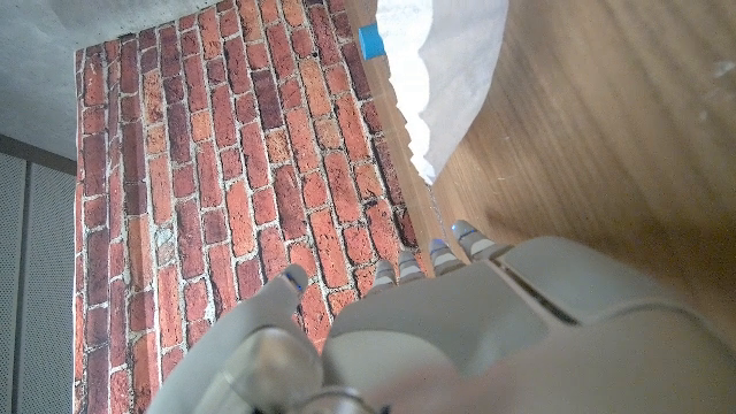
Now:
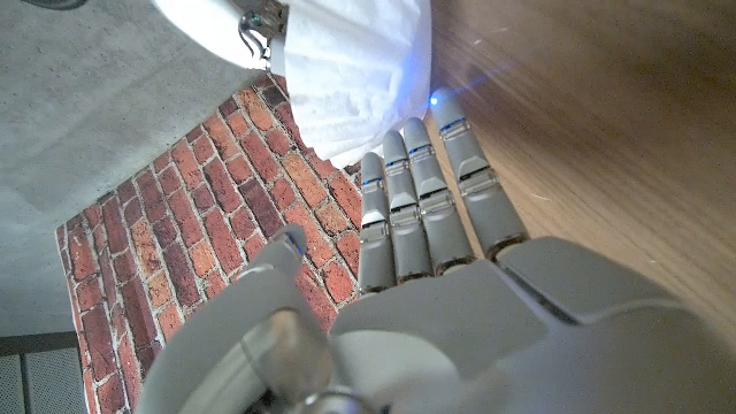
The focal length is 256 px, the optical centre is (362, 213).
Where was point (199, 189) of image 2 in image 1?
[215, 61]
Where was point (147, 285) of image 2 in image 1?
[147, 132]
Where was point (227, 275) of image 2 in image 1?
[219, 149]
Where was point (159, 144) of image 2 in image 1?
[189, 3]
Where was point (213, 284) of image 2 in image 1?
[204, 152]
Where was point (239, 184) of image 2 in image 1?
[253, 70]
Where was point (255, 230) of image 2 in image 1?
[255, 119]
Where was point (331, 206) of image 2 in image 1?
[331, 123]
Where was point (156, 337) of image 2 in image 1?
[144, 179]
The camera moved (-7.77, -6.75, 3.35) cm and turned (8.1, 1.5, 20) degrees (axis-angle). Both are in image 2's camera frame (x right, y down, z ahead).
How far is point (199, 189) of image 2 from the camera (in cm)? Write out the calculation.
Match in image 1: (215, 61)
Lens distortion: small, but non-square pixels can throw off triangulation
Estimated depth ≈ 79.3 cm
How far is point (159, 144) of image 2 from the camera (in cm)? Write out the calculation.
Match in image 1: (189, 3)
Lens distortion: small, but non-square pixels can throw off triangulation
Estimated depth ≈ 89.4 cm
